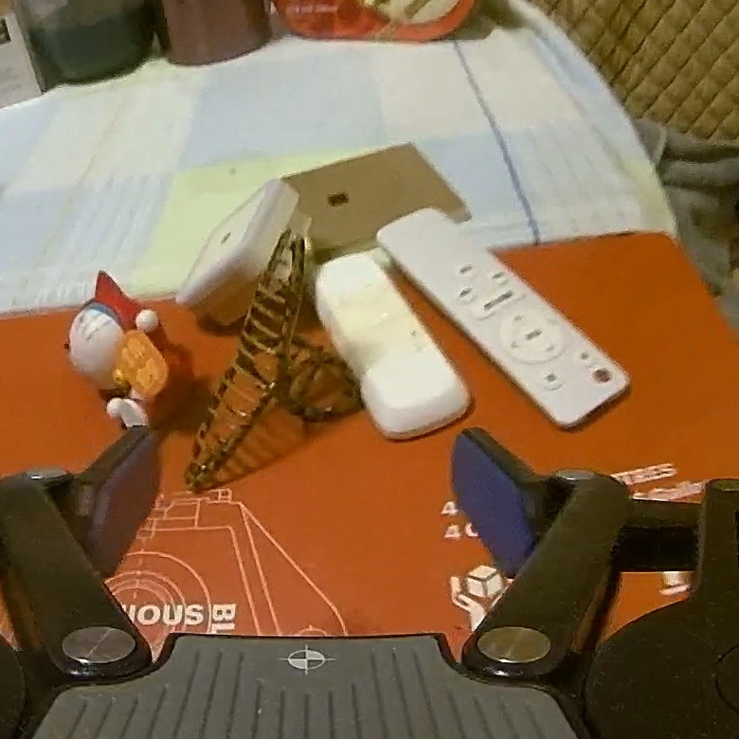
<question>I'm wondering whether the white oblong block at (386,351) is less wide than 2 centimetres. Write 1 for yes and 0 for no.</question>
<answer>0</answer>
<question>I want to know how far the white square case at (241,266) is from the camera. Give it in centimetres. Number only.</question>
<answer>31.4</answer>
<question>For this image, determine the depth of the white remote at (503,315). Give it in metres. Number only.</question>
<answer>0.303</answer>
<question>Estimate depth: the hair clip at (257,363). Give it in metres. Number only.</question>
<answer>0.278</answer>
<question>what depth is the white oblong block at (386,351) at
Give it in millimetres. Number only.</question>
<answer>300</answer>
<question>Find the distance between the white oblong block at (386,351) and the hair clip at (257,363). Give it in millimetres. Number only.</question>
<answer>58</answer>
